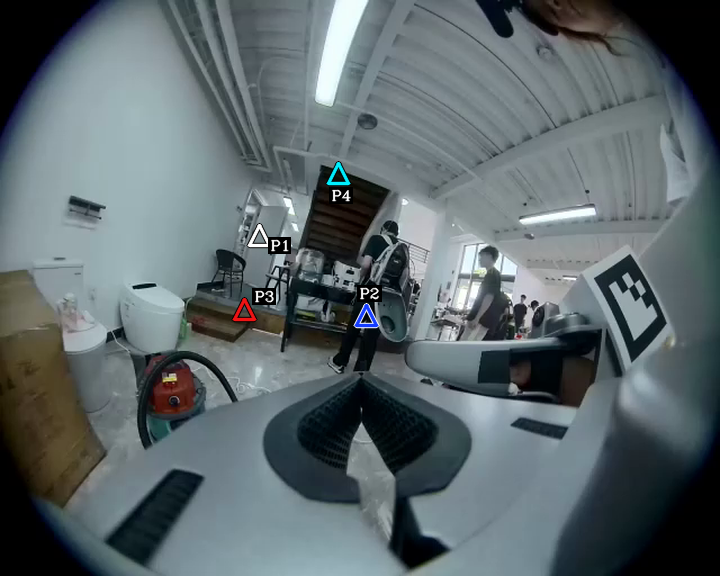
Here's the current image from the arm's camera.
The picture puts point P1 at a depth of 3.64m.
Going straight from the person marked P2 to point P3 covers 1.72m.
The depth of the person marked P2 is 1.69m.
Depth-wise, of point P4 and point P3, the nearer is point P3.
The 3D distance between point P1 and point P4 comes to 2.39m.
